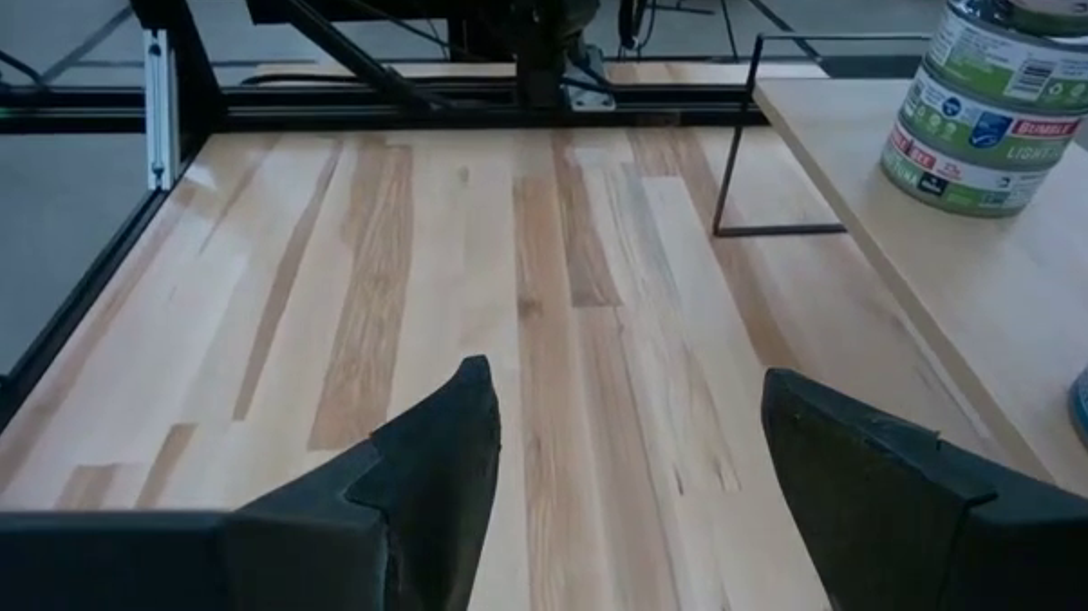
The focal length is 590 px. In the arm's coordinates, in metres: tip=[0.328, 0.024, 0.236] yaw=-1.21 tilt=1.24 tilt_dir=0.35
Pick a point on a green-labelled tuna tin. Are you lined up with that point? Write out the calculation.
Green-labelled tuna tin: pixel (1050, 75)
Going straight down, the gripper lands: below the picture
Gap right in the picture ≈ 0.204 m
Gap up in the picture ≈ 0.199 m
Picture right, in the arm's axes = (cos(yaw), sin(yaw)) = (cos(-1.21), sin(-1.21)) = (0.353, -0.936)
Picture up, in the arm's axes = (-sin(yaw), cos(yaw)) = (0.936, 0.353)
Move = gap right × picture right + gap up × picture up = 0.204 × (0.353, -0.936) + 0.199 × (0.936, 0.353) = (0.258, -0.121) m
Target = tip + move = (0.328, 0.024) + (0.258, -0.121) = (0.586, -0.097) m
Length of the move = √(0.258² + (-0.121)²) = 0.285 m
Lined up (within 0.02 m)? 0.285 ≥ 0.02, so no
